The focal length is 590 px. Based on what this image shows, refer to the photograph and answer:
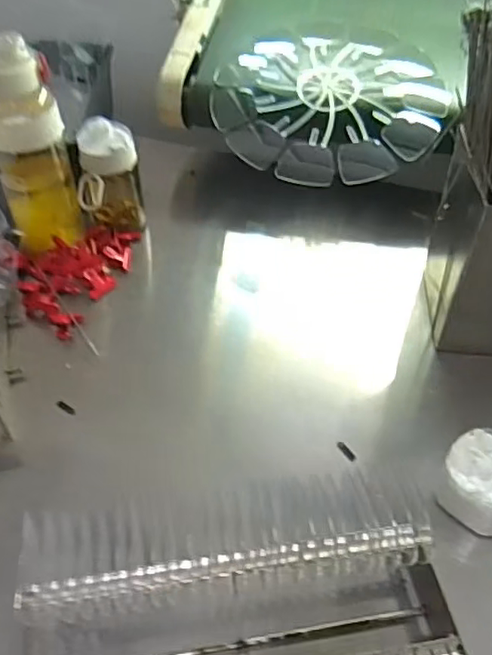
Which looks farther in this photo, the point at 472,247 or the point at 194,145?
the point at 194,145

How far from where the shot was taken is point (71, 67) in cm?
98.6

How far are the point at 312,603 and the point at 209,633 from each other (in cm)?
9.5

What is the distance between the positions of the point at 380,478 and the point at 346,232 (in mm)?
463

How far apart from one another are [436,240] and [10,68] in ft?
1.706

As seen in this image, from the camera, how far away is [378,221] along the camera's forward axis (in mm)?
983

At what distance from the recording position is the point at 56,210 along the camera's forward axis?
775 millimetres

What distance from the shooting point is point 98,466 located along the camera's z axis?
0.890 m

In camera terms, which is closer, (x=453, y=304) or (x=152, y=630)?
(x=152, y=630)

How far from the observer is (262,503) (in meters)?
0.727

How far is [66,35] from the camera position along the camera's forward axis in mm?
943

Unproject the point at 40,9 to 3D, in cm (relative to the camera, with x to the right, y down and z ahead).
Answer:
(-31.1, -48.2, 90.8)

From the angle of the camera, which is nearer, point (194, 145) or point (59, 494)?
point (59, 494)

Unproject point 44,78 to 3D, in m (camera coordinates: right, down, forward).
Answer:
(-0.222, -0.275, 0.660)

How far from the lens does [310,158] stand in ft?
2.510

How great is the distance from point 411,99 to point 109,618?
2.324ft

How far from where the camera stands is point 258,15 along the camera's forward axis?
102.6cm

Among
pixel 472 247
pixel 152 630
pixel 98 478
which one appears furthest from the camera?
pixel 98 478

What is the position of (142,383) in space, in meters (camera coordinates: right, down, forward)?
(-0.177, 0.096, 1.010)

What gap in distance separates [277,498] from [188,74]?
60.0 cm

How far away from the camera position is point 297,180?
2.498 feet

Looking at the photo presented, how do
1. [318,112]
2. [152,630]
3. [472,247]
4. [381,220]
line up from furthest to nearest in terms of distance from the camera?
[381,220] > [318,112] > [472,247] > [152,630]
